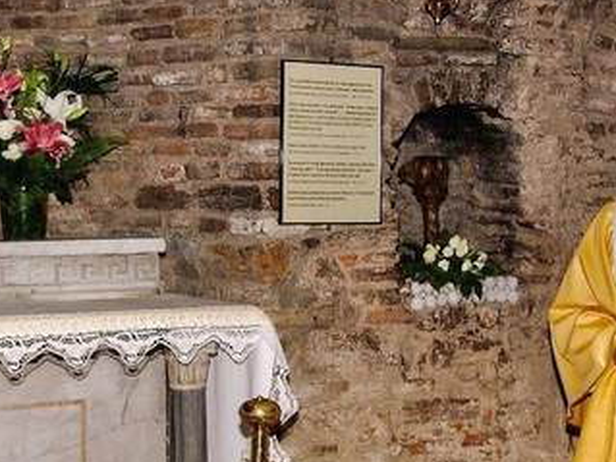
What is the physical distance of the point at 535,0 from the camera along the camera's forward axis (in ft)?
22.5

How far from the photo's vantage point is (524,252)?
23.1ft

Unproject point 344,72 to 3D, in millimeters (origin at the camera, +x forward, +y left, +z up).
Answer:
(6226, -171, 726)

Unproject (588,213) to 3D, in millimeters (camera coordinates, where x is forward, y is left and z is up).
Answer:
(7029, -1477, 92)

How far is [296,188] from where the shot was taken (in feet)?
20.2

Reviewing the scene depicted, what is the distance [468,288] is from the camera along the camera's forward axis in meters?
6.70

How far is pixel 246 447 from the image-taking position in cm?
581

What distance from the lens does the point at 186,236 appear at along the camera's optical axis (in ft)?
21.4

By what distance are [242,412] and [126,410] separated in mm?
1520

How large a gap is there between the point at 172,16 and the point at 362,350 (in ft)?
6.03

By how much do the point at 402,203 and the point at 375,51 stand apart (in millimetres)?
1240

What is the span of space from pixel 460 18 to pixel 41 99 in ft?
6.80

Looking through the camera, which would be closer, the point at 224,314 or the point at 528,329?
the point at 224,314

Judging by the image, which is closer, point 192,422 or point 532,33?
point 192,422

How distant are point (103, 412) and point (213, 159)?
1.31 meters

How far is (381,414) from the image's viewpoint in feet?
21.1

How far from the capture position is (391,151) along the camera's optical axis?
6.49 metres

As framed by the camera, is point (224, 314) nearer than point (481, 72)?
Yes

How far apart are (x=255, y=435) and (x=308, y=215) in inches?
71.1

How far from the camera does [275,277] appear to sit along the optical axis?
612 centimetres

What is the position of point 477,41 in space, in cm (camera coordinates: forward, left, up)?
(674, -85, 94)
